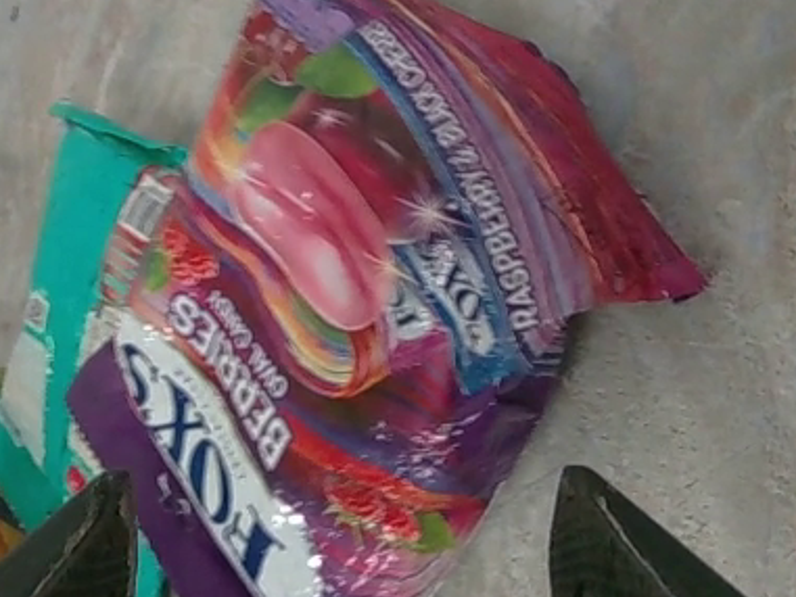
Query: What's the approach distance from the fingertips to the packet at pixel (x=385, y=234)?
Result: 7.3 centimetres
Query: L/R offset to the packet from the tips?
Result: Right: 0.8 centimetres
